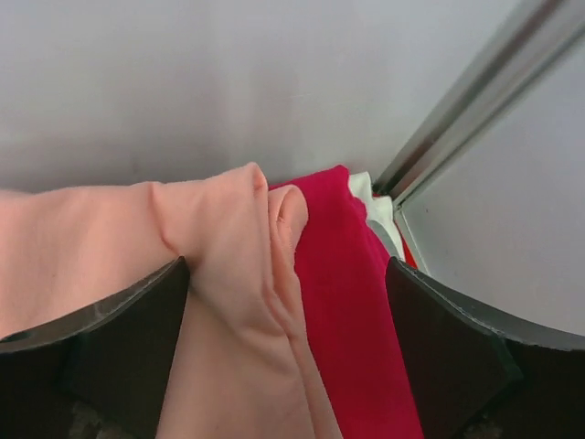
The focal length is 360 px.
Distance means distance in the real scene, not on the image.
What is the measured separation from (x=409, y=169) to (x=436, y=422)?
0.241 metres

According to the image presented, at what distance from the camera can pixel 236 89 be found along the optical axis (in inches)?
6.90

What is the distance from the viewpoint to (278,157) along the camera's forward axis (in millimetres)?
253

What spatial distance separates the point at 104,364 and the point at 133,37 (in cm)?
11.5

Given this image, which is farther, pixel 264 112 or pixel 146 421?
pixel 264 112

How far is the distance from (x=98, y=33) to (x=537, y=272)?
0.894 ft

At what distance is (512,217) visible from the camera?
241 mm

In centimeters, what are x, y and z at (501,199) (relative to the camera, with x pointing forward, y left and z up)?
(24.6, -14.6, 1.4)

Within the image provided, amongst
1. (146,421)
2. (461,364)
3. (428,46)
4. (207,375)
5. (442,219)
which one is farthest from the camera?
(442,219)

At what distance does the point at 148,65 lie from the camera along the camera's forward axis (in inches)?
5.76

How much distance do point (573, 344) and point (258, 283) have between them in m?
0.096

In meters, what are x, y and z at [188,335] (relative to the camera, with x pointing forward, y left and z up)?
(0.135, 0.039, -0.044)

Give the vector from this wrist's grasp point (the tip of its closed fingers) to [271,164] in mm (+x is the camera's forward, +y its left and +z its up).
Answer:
(109, 12, 61)

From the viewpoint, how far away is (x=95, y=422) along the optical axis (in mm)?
80

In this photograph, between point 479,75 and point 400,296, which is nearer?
point 400,296

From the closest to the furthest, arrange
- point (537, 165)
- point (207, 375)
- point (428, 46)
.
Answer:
point (207, 375)
point (428, 46)
point (537, 165)

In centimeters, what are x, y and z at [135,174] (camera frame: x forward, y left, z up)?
(21.6, 9.4, 2.8)

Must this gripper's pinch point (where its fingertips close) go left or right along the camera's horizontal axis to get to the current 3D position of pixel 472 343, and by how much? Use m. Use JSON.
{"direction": "right", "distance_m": 0.043}

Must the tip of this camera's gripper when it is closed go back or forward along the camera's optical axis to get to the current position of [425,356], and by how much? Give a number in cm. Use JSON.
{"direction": "back", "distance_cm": 4.1}

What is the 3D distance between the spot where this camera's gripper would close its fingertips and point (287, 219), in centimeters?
2.6

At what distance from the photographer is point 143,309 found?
0.105 m

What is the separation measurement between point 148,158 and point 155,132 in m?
0.025

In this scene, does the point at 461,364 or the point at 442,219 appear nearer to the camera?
the point at 461,364

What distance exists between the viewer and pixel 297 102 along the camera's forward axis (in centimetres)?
20.1

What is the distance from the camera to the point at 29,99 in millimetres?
144

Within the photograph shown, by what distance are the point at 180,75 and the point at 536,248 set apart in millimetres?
234

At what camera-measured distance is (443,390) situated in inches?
3.77
